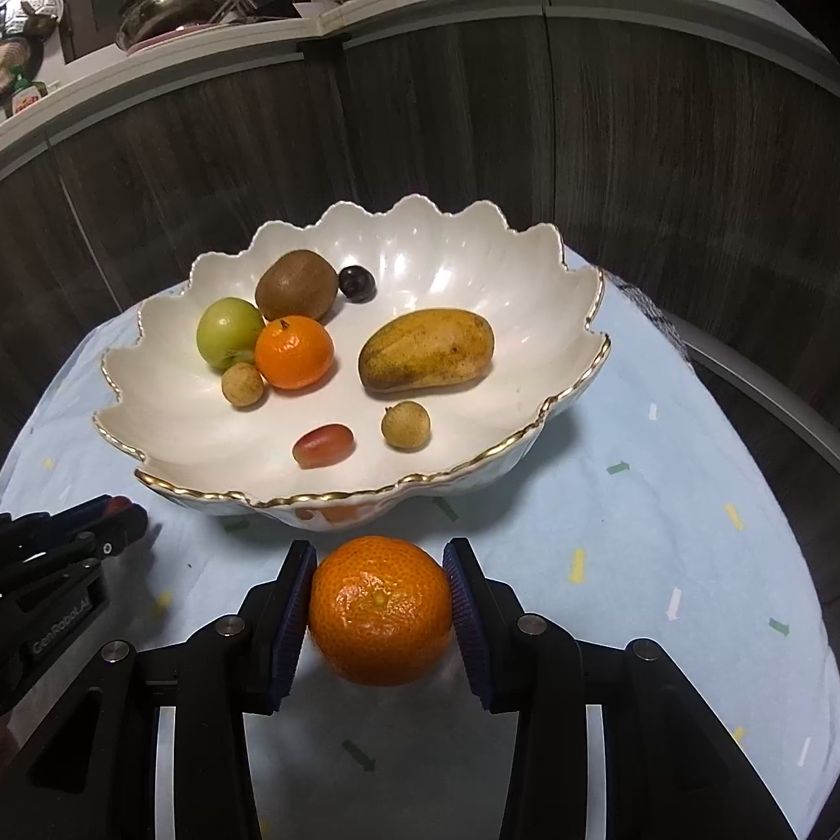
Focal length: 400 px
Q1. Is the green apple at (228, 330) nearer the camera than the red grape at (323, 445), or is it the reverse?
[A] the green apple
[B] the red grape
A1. [B] the red grape

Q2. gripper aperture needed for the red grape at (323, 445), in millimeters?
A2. 19mm.

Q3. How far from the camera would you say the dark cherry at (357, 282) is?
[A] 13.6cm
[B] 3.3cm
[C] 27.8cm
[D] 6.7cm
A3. [C] 27.8cm

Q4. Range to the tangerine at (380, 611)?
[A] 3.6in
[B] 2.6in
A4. [A] 3.6in

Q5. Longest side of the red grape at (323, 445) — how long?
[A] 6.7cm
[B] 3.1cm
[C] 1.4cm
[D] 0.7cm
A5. [B] 3.1cm

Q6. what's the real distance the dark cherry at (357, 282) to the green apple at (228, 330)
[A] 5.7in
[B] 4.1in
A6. [B] 4.1in

